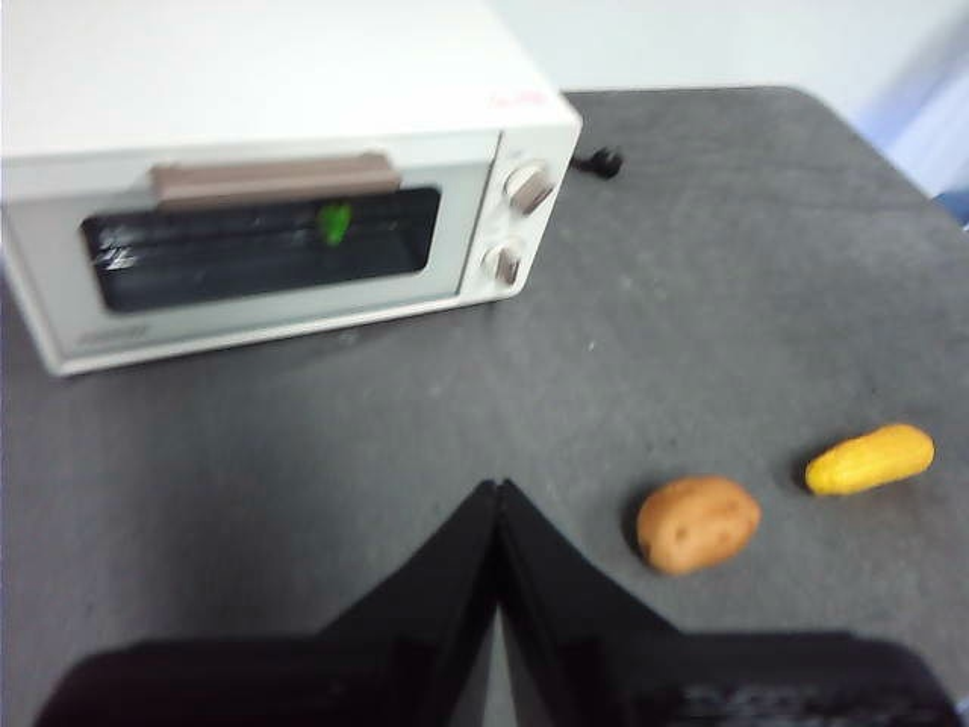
finger alignment to the brown bar handle at x=183, y=188: 16.5 centimetres to the left, 3.1 centimetres up.
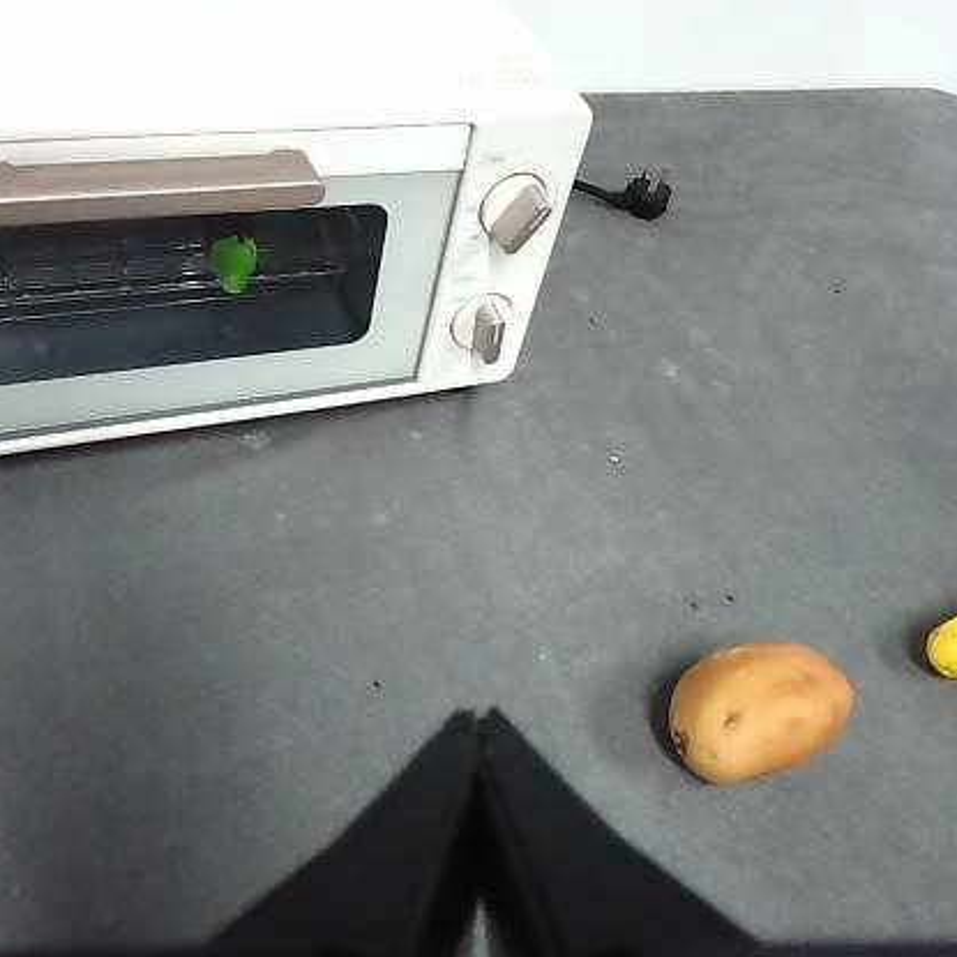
finger alignment to the brown bar handle at x=270, y=181: 8.4 centimetres to the left, 5.6 centimetres up.
